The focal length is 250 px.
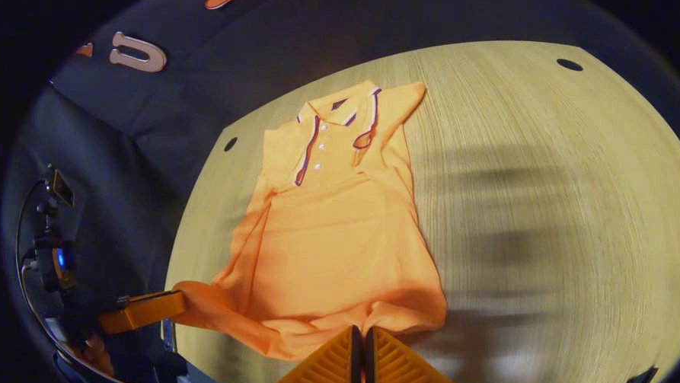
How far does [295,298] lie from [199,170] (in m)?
0.849

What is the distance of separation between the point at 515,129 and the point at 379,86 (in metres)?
0.266

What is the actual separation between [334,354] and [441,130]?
295 millimetres

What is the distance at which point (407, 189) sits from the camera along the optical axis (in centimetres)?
25.3

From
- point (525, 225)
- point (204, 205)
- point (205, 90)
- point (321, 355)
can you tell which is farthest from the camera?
point (205, 90)

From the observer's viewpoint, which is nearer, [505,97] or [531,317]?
[531,317]

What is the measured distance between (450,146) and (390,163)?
0.251 feet

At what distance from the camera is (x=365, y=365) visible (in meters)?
0.085

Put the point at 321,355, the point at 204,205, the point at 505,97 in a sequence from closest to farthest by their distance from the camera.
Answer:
the point at 321,355 → the point at 505,97 → the point at 204,205

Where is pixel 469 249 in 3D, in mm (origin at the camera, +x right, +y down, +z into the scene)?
(115, 55, 191)

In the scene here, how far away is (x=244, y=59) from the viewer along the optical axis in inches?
19.55

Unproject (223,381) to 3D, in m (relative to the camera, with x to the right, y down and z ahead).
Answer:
(-0.190, 0.310, 0.230)

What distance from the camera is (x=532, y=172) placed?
195 millimetres

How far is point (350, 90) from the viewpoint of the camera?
437mm

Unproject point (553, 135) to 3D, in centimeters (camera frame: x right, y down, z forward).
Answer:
(24.6, -9.1, 20.0)

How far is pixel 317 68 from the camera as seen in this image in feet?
1.775

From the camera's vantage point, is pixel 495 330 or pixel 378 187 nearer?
pixel 495 330

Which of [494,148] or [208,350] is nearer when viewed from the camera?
[494,148]

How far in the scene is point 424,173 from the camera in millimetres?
262

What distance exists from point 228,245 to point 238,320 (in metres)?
0.207

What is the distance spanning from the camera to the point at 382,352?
0.318ft

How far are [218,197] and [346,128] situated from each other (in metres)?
0.318

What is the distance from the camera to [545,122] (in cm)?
21.5
